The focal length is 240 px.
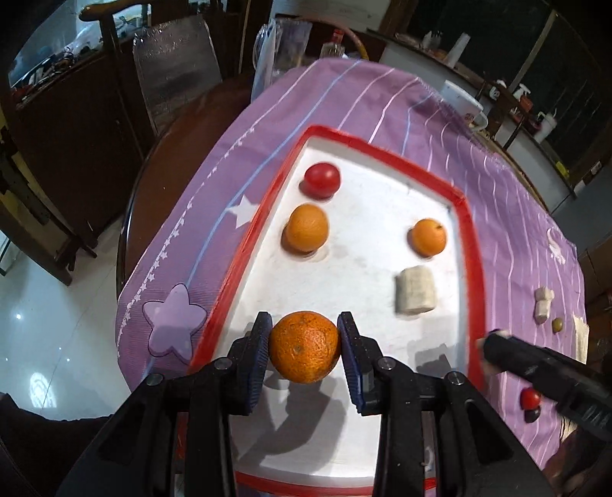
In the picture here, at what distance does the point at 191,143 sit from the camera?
25.6 cm

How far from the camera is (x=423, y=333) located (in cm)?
17.0

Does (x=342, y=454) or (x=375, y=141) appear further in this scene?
(x=375, y=141)

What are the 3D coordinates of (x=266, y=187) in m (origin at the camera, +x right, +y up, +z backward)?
(-0.034, 0.063, -0.202)

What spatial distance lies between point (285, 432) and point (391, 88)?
470 mm

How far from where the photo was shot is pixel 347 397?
0.452 feet

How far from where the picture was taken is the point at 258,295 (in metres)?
0.159

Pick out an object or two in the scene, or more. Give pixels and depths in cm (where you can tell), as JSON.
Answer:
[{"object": "red tomato", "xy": [322, 178], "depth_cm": 19.0}, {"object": "red-rimmed white tray", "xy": [382, 156], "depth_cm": 23.1}, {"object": "white cup", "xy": [461, 103], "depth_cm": 31.3}, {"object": "dark fruit", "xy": [531, 414]}, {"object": "green grape", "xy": [557, 325]}, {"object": "purple striped cloth", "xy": [508, 213]}]

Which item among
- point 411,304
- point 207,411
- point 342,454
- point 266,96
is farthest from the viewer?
point 266,96

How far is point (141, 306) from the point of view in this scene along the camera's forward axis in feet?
0.507

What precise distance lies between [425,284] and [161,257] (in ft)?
0.702

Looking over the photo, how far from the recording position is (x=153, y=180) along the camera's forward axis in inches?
8.64

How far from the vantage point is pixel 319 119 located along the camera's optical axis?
0.255m

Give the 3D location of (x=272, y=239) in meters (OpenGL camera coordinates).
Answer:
(-0.025, 0.014, -0.181)

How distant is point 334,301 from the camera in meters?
0.167

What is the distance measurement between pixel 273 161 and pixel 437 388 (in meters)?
0.223

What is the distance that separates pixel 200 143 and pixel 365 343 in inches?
11.67

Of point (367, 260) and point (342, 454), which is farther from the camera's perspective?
point (367, 260)
